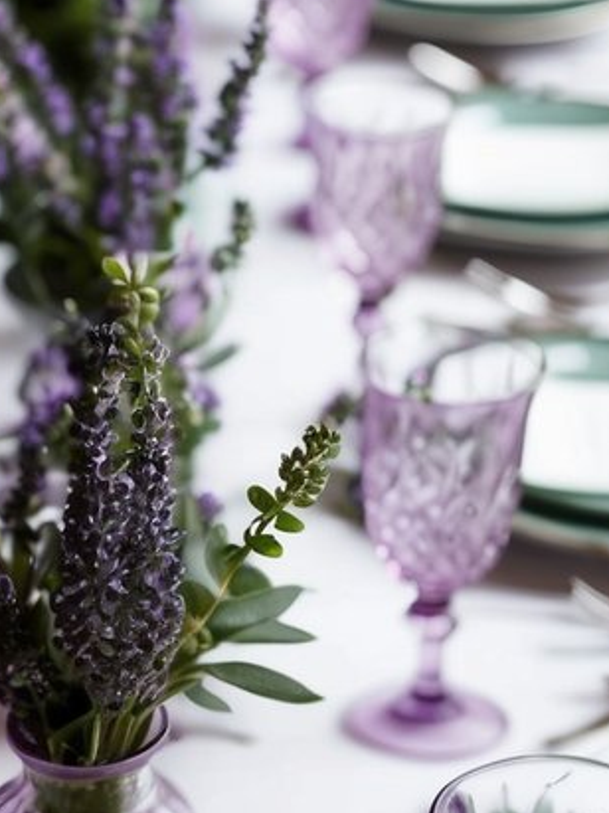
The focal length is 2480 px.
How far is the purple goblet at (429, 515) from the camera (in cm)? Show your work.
Opposite edges: (459, 340), (418, 758)
Physical size ≈ 22.1 cm
Size in pixels = sqrt((459 - 418)^2 + (758 - 340)^2) = 420 px
Distance from the camera = focal length * physical size / size in pixels = 2480 * 22.1 / 420 = 130.5 cm
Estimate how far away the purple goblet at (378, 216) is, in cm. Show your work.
Opposite edges: (364, 64), (364, 336)
Physical size ≈ 17.8 cm
Size in pixels = 336 - 64 = 272 px
Distance from the camera = focal length * physical size / size in pixels = 2480 * 17.8 / 272 = 162.3 cm
